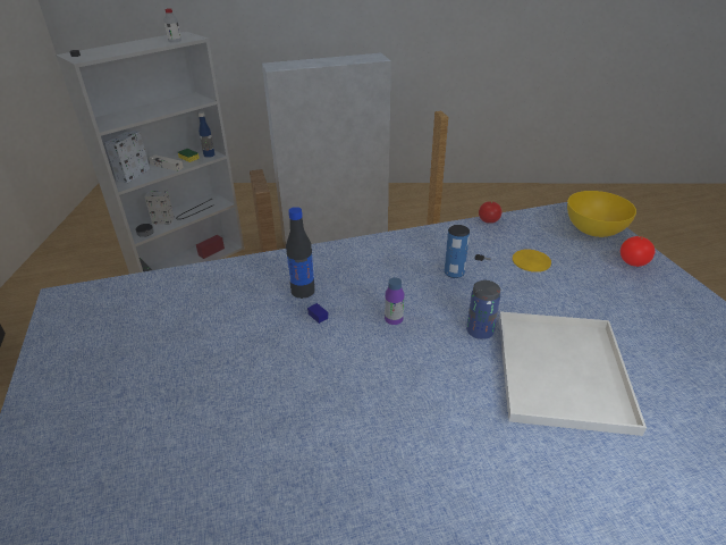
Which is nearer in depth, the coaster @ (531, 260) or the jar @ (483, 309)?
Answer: the jar
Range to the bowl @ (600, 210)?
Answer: approximately 1.59 m
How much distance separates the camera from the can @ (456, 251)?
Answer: approximately 1.32 m
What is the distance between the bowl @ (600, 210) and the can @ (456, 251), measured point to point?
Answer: approximately 0.57 m
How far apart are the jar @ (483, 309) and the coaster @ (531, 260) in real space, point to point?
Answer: approximately 0.37 m
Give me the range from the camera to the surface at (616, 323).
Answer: approximately 1.22 m
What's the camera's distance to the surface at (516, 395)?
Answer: approximately 1.05 m
